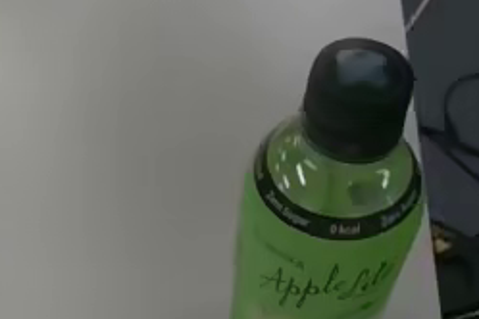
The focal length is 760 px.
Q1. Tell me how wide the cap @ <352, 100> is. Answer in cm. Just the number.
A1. 3.0

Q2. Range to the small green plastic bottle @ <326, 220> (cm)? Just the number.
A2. 24.1

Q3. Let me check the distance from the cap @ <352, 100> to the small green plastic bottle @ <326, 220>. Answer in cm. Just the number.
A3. 4.2

